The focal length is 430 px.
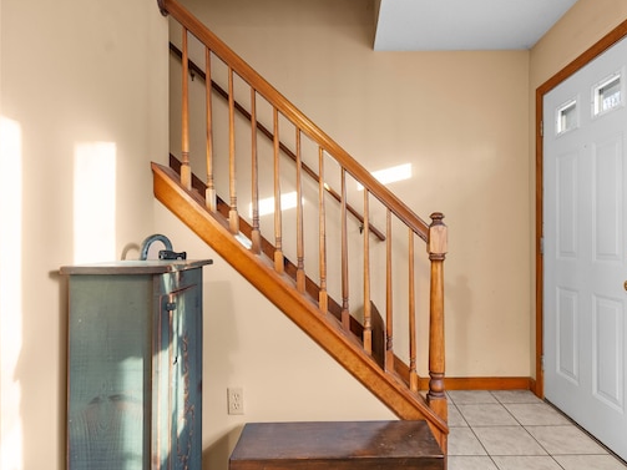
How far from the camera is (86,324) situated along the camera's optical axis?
1.30m

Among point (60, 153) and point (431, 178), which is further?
point (431, 178)

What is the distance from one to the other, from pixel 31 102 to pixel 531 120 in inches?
122

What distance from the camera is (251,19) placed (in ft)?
10.5

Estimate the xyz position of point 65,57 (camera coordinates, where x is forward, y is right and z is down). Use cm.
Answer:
(135, -76, -54)

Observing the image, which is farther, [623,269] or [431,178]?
[431,178]

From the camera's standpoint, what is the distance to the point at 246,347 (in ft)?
6.23

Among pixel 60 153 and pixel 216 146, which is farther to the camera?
pixel 216 146

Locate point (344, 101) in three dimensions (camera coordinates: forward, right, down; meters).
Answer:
(3.18, 0.24, -0.99)

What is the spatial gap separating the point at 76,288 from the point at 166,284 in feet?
0.82

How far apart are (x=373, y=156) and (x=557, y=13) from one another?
147 centimetres

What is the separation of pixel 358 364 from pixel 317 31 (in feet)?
8.09

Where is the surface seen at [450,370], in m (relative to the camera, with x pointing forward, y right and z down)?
(3.13, 1.03, 1.02)

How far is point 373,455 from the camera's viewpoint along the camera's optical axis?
1.52 m

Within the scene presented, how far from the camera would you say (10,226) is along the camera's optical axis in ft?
3.66

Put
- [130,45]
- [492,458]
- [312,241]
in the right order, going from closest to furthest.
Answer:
[130,45] < [492,458] < [312,241]

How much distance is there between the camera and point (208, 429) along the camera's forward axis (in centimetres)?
190

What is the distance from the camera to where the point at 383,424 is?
1.77m

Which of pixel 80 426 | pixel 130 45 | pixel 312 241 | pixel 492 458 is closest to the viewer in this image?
pixel 80 426

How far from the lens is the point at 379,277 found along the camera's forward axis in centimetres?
313

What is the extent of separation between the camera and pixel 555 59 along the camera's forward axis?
9.11ft

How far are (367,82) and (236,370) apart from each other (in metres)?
2.27

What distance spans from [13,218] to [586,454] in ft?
8.78
